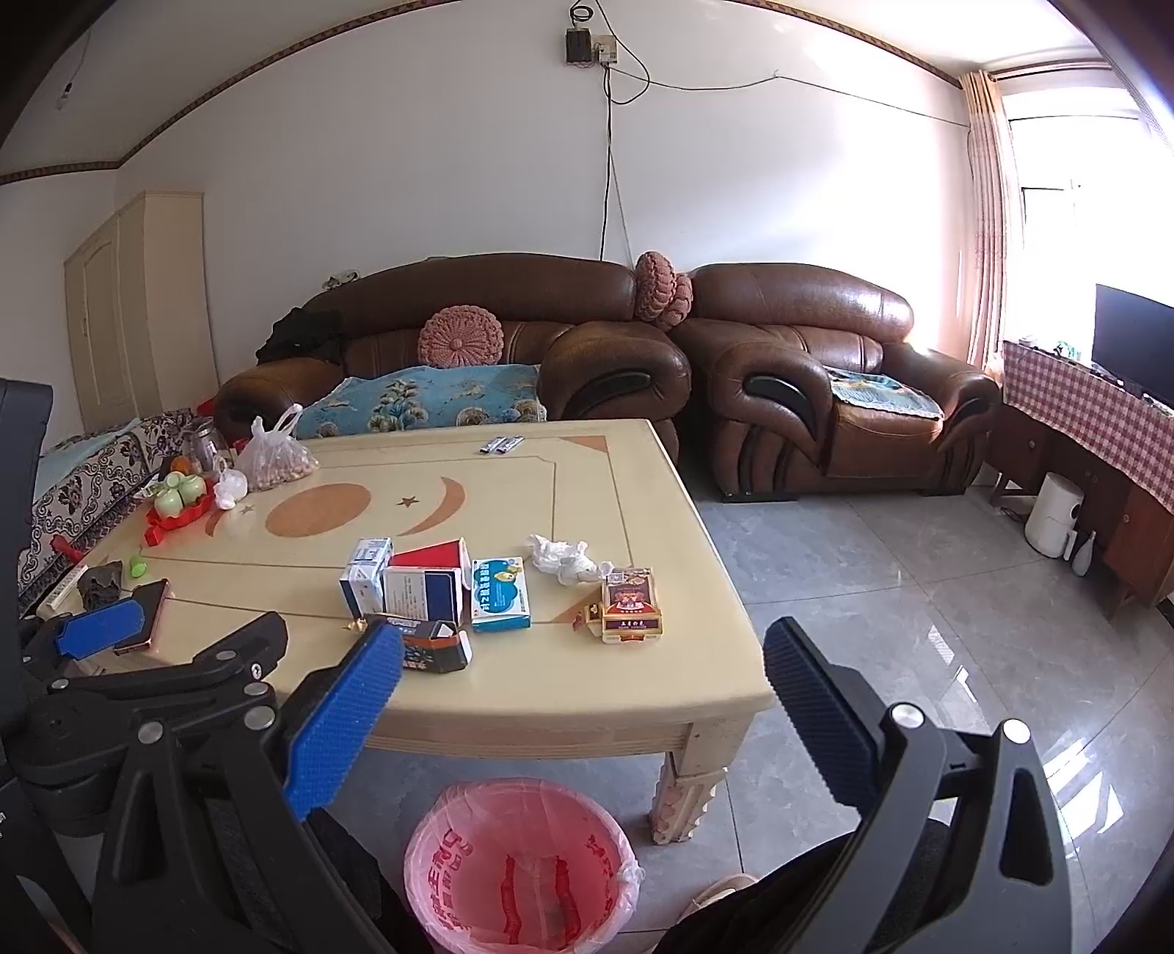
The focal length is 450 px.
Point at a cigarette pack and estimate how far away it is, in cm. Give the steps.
Position in the image: (630, 605)
Edges: (590, 613), (656, 600)
Span in pixels = sqrt((656 - 590)^2 + (613 - 600)^2) = 67 px
Real span ≈ 7.1 cm
Depth = focal length * real span / span in pixels = 450 * 7.1 / 67 = 47.7 cm
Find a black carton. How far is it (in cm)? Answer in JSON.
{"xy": [436, 645], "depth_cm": 37.7}
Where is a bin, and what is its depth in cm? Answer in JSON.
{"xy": [517, 866], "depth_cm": 54.3}
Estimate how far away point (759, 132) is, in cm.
165.1
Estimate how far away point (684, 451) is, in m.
1.75
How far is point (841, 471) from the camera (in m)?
1.50
